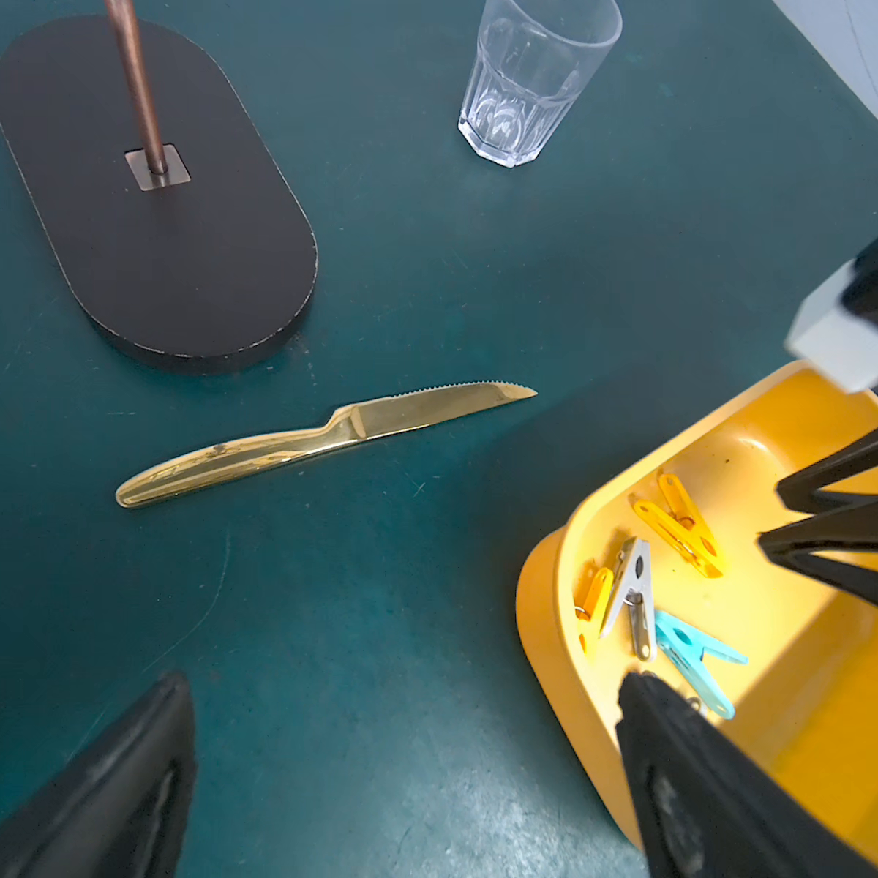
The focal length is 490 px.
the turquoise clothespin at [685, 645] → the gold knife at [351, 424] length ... 194 mm
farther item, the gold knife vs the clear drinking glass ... The clear drinking glass
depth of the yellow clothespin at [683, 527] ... 267 mm
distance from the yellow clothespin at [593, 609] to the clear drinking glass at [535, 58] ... 289 mm
